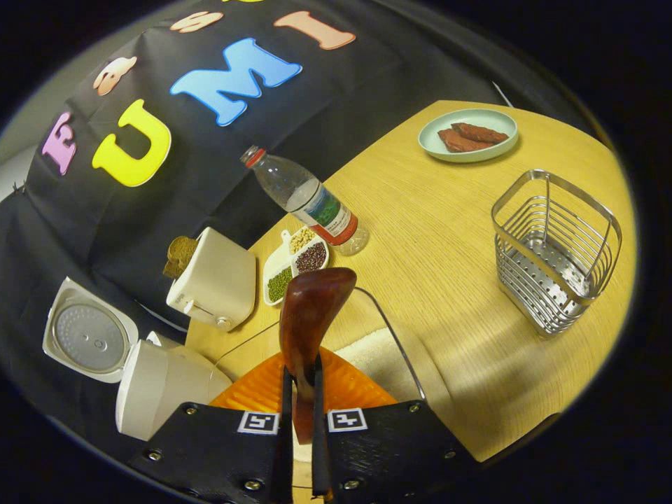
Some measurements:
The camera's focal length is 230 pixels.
distance camera to the toaster @ (215,279)	35.7 centimetres
camera depth of the wooden table @ (446,245)	25.1 centimetres
nearer to lens (the wooden spoon @ (310,318) / the bottle @ (310,202))	the wooden spoon
depth offset the plate @ (432,141) relative to the surface at (482,169)	9.7 centimetres
the surface at (435,306) camera depth	21.5 centimetres
the surface at (232,320) depth from viewpoint	39.0 centimetres
camera depth of the surface at (123,332)	30.0 centimetres
depth order the surface at (229,364) vs the surface at (131,249) - farther	the surface at (131,249)
